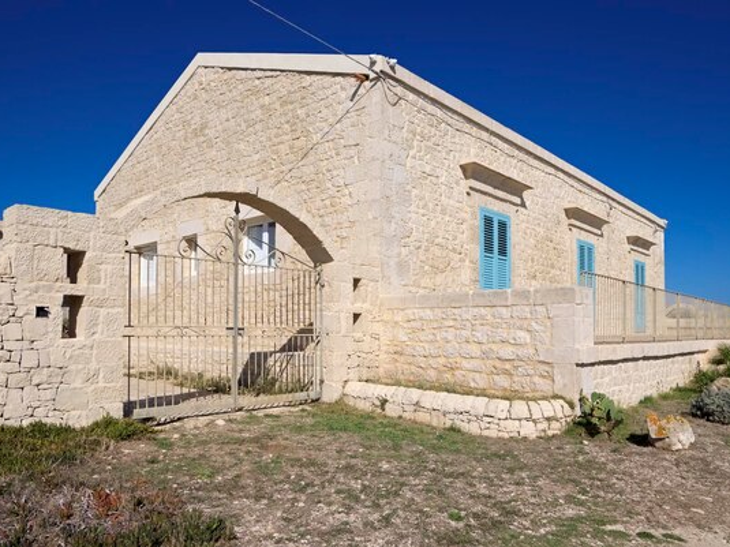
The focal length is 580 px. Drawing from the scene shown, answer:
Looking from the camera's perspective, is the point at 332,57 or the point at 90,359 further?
the point at 332,57

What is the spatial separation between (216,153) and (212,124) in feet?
2.27

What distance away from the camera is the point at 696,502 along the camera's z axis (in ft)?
16.7

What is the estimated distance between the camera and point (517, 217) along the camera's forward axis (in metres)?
12.9

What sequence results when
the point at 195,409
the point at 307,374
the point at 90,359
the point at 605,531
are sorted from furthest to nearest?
the point at 307,374, the point at 195,409, the point at 90,359, the point at 605,531

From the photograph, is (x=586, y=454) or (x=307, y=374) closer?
(x=586, y=454)

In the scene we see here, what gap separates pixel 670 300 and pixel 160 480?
10.5 meters

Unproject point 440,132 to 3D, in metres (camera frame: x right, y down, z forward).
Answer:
(1.40, -2.62, 10.76)

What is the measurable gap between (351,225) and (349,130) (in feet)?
5.36

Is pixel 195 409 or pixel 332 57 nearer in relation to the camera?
pixel 195 409

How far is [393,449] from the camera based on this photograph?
6291mm

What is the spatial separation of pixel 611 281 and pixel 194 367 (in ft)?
26.0

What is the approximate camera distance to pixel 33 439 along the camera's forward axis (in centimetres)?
551

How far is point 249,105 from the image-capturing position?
11780 millimetres

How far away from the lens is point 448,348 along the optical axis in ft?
27.8

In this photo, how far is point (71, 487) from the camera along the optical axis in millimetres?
4267

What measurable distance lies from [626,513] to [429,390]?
353 centimetres

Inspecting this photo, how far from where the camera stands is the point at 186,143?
13.4m

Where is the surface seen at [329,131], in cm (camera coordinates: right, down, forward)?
(-62, -248, 1010)

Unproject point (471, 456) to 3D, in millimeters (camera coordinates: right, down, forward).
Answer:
(1139, 1954, 6177)

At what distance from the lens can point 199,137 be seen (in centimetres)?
1307

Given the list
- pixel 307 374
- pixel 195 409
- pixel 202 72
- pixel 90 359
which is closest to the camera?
pixel 90 359

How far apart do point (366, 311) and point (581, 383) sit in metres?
3.40
